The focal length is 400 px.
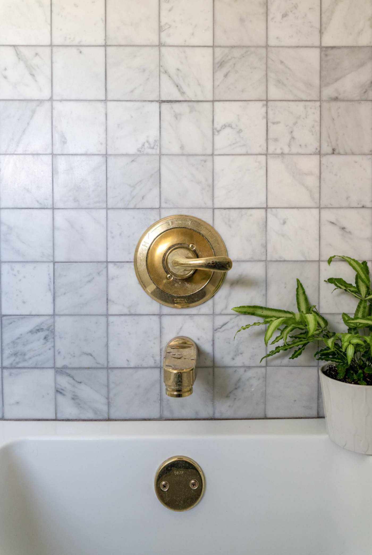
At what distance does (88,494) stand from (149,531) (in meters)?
0.15

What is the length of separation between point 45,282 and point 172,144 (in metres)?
0.41

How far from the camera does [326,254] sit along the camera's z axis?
2.94 ft

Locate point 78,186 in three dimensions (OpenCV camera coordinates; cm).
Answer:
(-23, -20, 88)

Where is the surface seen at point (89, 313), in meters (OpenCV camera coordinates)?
(-0.22, 0.08, 0.90)

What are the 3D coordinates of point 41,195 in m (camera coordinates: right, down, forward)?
(-0.32, -0.18, 0.88)

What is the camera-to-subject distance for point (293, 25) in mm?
863

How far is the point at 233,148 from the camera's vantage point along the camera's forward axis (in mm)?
878

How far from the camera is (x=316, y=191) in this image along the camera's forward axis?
89cm

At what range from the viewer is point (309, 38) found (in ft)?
2.84

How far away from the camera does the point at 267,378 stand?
0.92 m

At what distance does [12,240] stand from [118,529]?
65 cm

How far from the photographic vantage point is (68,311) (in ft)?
2.96

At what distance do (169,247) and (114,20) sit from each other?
0.49 m

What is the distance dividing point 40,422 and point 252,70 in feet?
2.97

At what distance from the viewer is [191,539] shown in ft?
2.68

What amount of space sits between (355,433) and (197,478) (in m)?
0.32

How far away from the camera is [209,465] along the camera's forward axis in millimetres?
826
